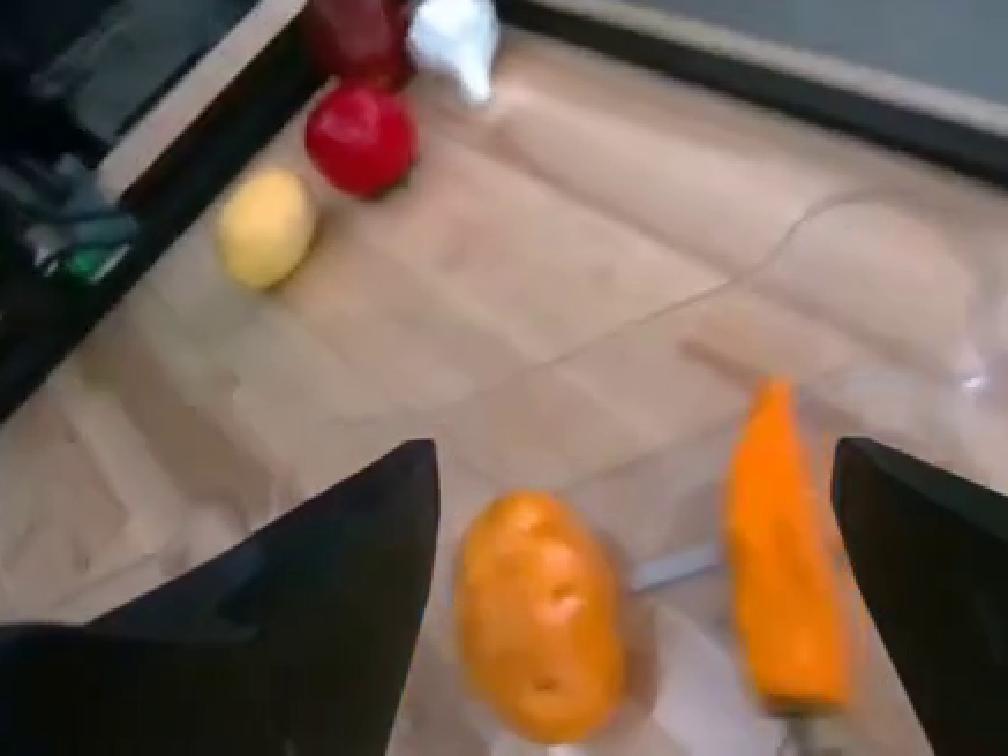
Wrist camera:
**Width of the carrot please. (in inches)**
1.3 inches.

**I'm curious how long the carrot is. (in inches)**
4.5 inches.

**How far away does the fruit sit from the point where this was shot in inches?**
10.7 inches.

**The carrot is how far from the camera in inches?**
10.6 inches.

